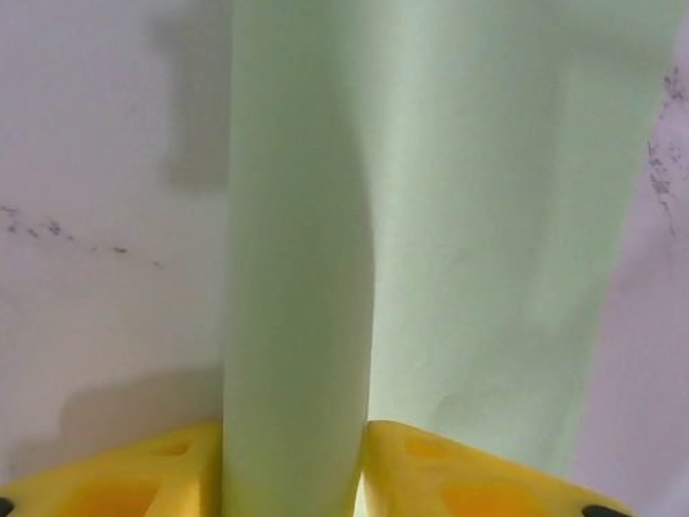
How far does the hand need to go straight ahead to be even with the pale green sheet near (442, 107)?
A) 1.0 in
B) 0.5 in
A
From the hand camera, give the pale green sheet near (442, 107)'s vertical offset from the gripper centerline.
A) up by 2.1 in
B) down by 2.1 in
A
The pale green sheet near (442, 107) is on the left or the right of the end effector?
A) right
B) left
A
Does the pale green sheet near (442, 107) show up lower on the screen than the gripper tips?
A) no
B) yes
A
